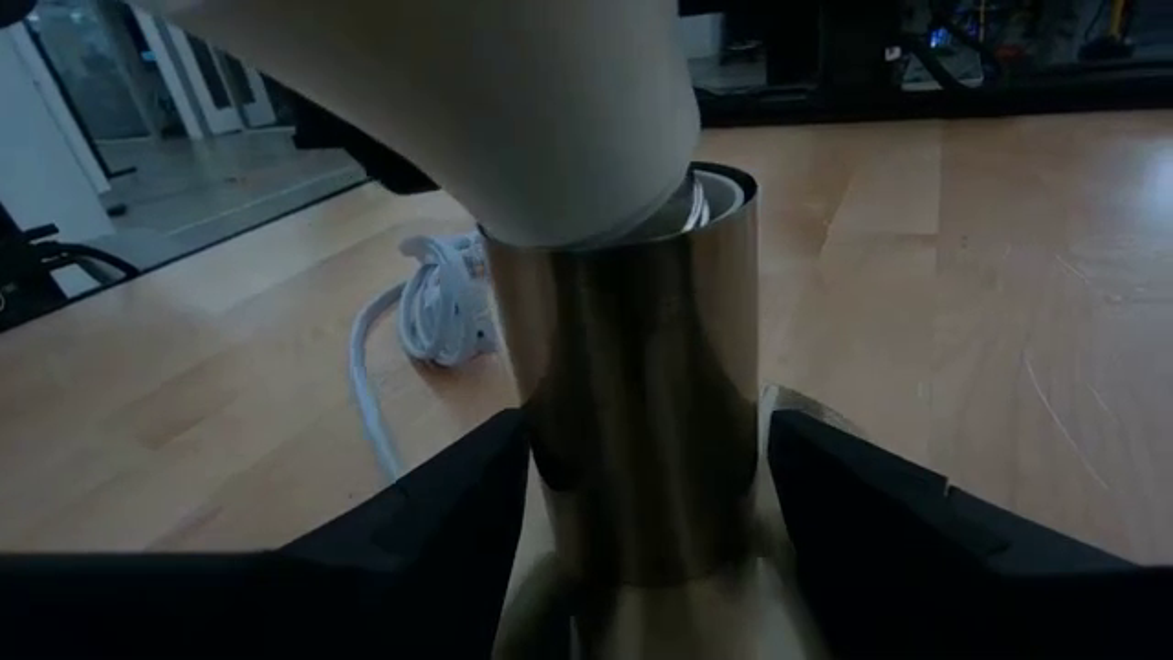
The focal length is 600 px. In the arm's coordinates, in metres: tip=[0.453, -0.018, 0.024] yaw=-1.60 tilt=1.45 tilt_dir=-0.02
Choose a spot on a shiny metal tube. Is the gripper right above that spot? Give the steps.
Shiny metal tube: at (633, 404)
Going straight down, the gripper lands at: (659, 563)
Gap right in the image ≈ -0.002 m
Gap up in the image ≈ -0.016 m, after correcting for the viewing angle (in raw pixels, the point is above the landing spot)
Image right, in the arm's axes = (cos(yaw), sin(yaw)) = (cos(-1.60), sin(-1.60)) = (-0.029, -1.000)
Image up, in the arm's axes = (-sin(yaw), cos(yaw)) = (1.000, -0.029)
Move = gap right * image right + gap up * image up = -0.002 * (-0.029, -1.000) + (-0.016) * (1.000, -0.029) = (-0.016, 0.002) m
Goal = tip + move = (0.453, -0.018) + (-0.016, 0.002) = (0.437, -0.016) m
Distance to move = sqrt((-0.016)^2 + 0.002^2) = 0.016 m
Lined up (within 0.02 m)? 0.016 < 0.02, so yes
